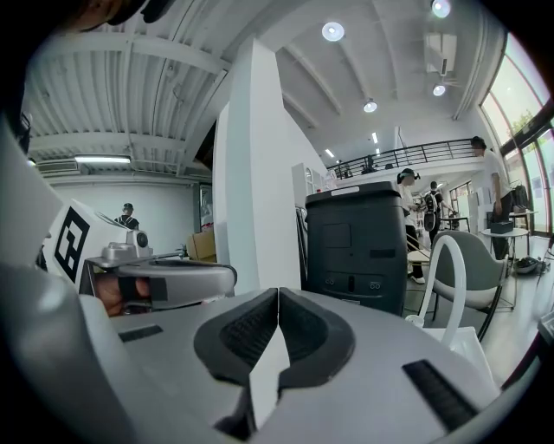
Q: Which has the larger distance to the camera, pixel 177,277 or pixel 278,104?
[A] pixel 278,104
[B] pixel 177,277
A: A
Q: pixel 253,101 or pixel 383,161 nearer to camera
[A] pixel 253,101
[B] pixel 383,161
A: A
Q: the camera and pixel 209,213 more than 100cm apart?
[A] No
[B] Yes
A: B
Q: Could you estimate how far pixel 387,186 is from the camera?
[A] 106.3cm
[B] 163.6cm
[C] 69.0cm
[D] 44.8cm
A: D
